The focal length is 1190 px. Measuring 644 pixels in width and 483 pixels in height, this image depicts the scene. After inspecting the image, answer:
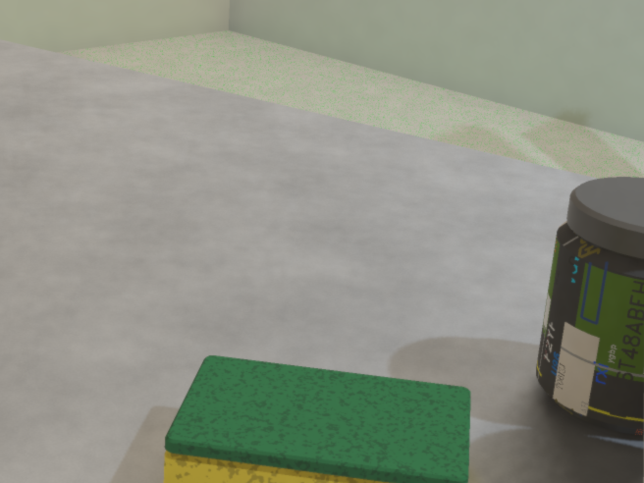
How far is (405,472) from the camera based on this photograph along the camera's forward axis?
429 mm

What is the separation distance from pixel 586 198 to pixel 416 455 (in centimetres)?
15.0

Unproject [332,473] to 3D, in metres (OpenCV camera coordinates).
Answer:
(0.004, 0.084, 0.433)

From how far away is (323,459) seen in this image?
1.418 ft

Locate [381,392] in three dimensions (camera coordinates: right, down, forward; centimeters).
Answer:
(2.4, 6.1, 48.4)

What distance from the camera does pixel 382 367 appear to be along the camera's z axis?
56.6 centimetres

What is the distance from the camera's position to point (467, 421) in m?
0.466

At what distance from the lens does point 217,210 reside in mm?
754

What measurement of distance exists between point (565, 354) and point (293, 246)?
22.3 centimetres

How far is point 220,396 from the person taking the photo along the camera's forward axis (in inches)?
18.53

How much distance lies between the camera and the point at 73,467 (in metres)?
0.466

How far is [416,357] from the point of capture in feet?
1.898

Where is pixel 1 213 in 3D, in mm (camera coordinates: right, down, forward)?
(-195, -17, 721)

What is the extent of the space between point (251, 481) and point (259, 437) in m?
0.016

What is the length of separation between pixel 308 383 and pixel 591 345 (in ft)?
0.409

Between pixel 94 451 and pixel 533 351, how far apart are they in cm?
23.0

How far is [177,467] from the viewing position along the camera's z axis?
44.1 centimetres
